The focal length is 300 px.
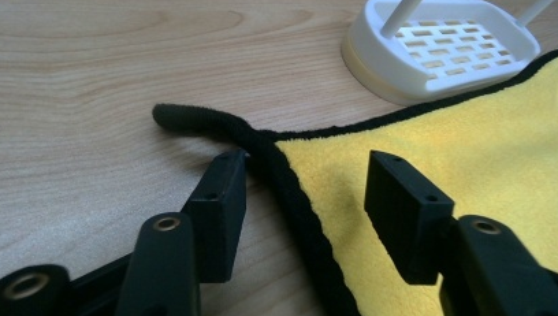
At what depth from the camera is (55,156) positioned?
0.098 m

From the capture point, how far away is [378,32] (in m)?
0.154

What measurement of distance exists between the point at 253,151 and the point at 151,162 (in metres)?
0.039

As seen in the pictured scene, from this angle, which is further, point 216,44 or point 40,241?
point 216,44

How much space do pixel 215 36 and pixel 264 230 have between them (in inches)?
4.09

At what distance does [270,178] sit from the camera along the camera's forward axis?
3.86 inches

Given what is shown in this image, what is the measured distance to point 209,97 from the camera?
131 millimetres

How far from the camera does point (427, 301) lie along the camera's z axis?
0.295ft

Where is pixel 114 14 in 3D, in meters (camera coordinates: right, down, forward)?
(-0.078, -0.068, 0.139)

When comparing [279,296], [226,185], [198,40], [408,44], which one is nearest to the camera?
[226,185]

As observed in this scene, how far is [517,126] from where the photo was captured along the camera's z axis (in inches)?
7.53

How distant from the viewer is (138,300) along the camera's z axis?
0.046 meters

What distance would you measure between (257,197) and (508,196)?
0.136 meters

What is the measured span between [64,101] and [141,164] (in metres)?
0.038

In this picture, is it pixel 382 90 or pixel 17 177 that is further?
pixel 382 90

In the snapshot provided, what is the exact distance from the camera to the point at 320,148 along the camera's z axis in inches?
4.48

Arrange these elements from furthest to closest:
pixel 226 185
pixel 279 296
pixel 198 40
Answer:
pixel 198 40
pixel 279 296
pixel 226 185

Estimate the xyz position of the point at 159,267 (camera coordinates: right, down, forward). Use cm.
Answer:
(-2.2, 2.0, 5.3)

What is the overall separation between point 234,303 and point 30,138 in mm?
87

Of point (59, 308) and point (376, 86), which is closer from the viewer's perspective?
point (59, 308)

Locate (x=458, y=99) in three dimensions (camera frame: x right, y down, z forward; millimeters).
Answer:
(111, -36, 183)

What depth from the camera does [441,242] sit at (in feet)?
0.226

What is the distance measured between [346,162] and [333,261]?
0.038m
